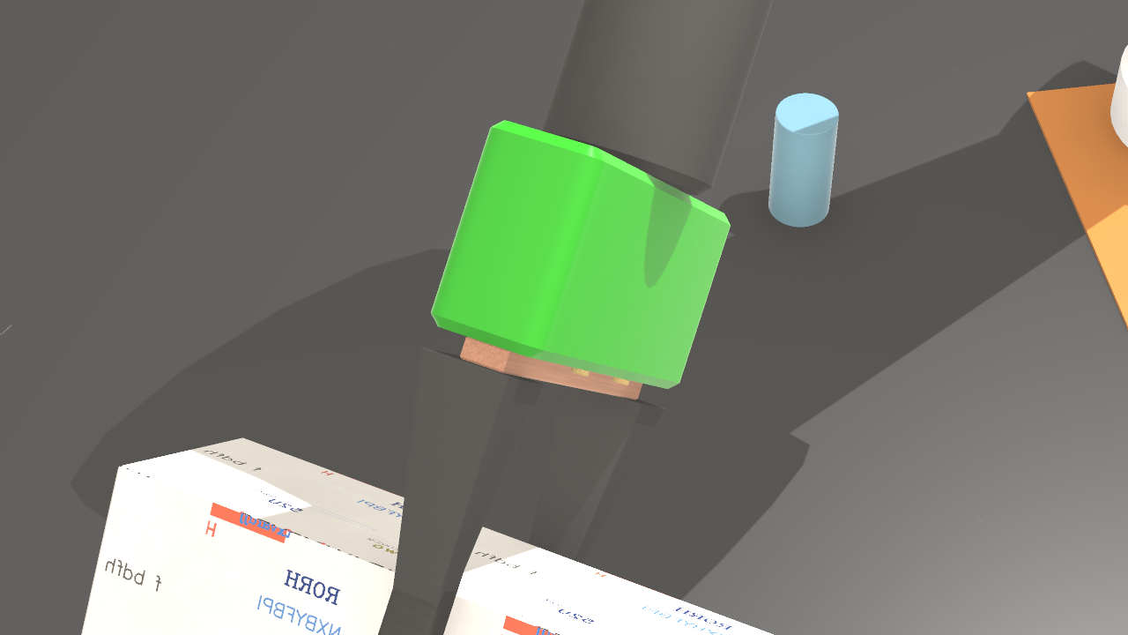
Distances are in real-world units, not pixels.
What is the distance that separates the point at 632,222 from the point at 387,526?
112mm

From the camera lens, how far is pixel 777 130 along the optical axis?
0.921m

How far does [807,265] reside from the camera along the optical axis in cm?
93.4

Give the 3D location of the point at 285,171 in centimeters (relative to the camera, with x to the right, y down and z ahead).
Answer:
(-12.2, -6.4, 97.7)

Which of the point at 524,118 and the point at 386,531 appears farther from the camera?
the point at 524,118

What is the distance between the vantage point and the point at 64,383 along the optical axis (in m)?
0.894

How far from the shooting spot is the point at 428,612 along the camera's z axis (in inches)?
22.30

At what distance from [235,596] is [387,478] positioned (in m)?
0.258

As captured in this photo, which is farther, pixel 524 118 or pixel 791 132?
pixel 524 118

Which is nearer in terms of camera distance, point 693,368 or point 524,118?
point 693,368

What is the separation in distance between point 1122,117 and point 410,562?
514mm

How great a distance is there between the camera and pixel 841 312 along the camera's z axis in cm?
91.6

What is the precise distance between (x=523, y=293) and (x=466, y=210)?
0.087ft

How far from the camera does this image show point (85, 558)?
83.4 centimetres

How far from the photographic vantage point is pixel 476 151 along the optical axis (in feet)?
3.231

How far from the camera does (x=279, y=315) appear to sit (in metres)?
0.918

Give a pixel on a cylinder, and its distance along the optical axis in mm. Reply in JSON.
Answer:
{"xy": [803, 159], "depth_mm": 921}

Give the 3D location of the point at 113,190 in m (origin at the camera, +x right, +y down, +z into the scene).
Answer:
(-0.195, -0.055, 0.970)
